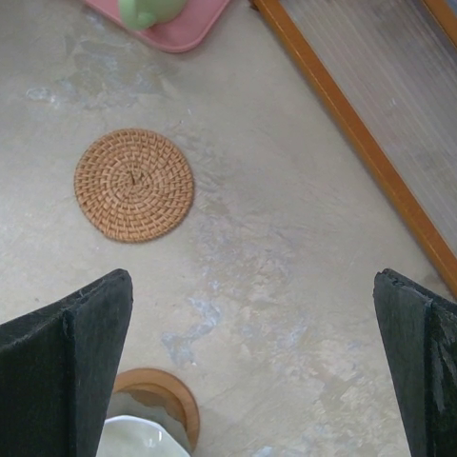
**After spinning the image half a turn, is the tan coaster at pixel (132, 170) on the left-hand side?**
no

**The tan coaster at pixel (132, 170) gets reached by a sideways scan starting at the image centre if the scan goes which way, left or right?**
left

